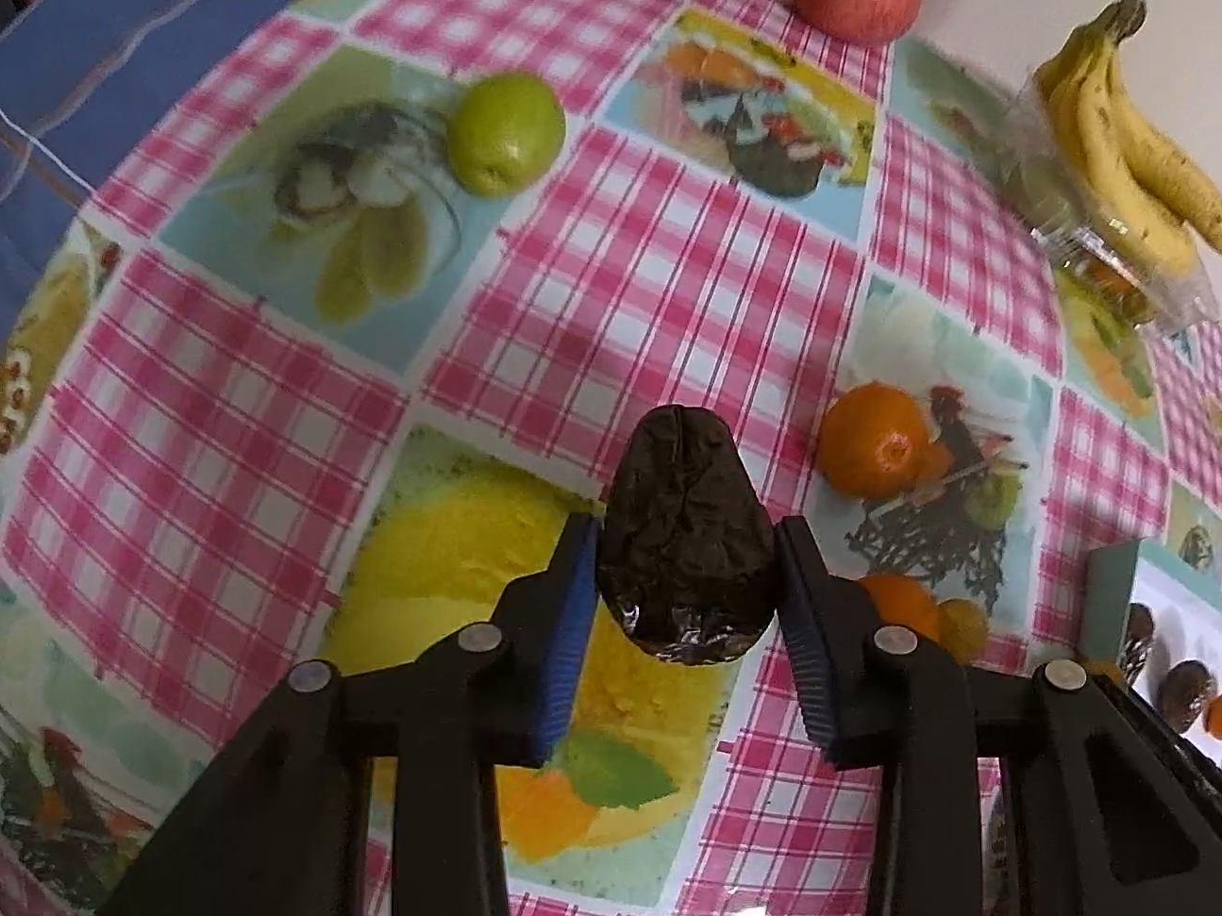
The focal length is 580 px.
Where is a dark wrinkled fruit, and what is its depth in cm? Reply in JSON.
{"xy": [688, 574], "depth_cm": 10.3}
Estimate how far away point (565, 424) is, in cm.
16.8
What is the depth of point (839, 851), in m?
0.140
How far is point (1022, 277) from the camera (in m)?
0.265
